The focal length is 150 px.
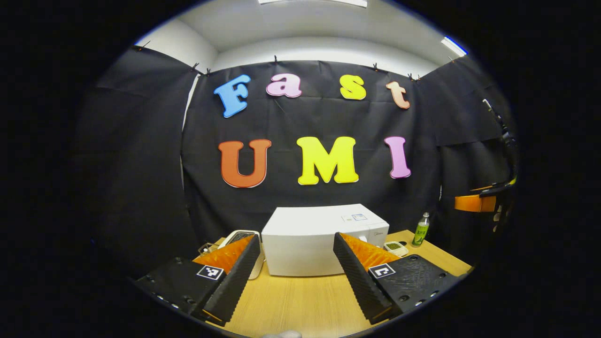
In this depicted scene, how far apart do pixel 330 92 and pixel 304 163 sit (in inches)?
20.53

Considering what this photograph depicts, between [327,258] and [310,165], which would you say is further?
[310,165]

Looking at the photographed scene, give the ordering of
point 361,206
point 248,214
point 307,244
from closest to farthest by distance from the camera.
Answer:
point 307,244 → point 361,206 → point 248,214

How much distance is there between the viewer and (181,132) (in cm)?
64.7

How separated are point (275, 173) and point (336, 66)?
0.929 m

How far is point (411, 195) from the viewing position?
748mm

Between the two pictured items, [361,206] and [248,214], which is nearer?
[361,206]

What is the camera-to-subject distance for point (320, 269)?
39.4 centimetres

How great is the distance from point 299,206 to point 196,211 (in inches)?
24.43

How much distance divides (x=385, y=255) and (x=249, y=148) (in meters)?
0.787

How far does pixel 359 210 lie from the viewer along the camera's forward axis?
20.76 inches

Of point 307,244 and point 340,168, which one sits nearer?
point 307,244

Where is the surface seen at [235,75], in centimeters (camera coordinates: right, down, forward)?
(-43.4, -74.6, 75.8)

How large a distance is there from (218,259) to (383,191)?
87.4cm

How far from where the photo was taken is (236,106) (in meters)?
0.761

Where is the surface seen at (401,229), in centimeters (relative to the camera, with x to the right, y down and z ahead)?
(67.4, 43.7, 75.3)

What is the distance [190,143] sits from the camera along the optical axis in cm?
69.9

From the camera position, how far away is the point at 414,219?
0.727 metres

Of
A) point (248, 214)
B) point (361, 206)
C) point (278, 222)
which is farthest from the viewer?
point (248, 214)

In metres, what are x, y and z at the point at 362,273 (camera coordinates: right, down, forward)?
(0.040, 0.074, 0.068)

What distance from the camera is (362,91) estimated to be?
79.4 centimetres

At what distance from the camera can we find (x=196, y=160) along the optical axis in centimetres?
70.8

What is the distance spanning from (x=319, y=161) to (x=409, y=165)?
0.592m
